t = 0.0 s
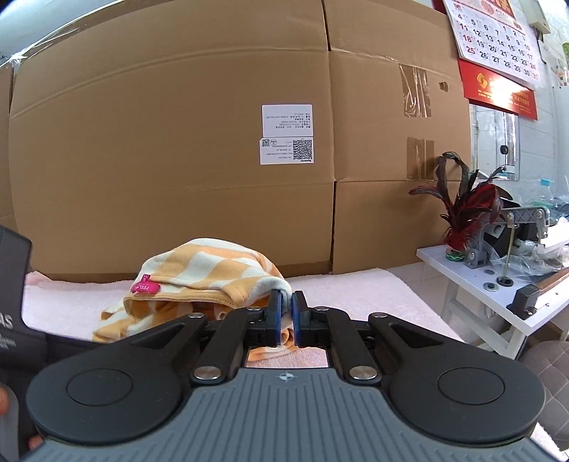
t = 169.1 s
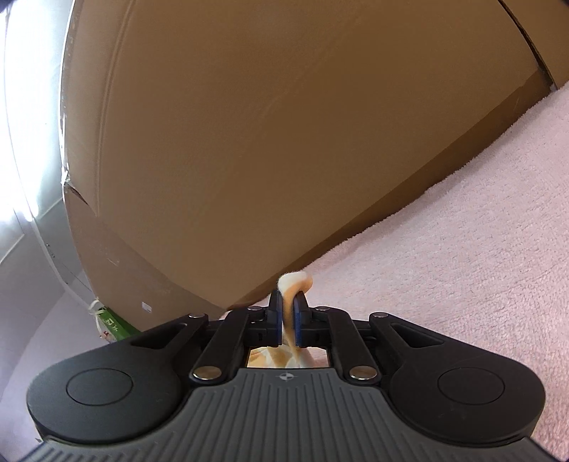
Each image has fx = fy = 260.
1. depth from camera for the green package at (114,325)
113 cm
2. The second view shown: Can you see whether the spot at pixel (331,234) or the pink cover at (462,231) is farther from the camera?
The spot at pixel (331,234)
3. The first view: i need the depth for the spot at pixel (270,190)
38 cm
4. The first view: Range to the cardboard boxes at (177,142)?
35 cm
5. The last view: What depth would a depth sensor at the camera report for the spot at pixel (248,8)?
17 cm
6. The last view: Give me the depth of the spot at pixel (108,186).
41 cm
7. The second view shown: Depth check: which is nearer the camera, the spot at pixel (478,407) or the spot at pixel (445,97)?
The spot at pixel (478,407)
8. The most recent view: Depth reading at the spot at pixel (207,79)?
23 cm
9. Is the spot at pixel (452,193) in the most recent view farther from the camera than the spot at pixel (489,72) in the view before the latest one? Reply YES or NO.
NO
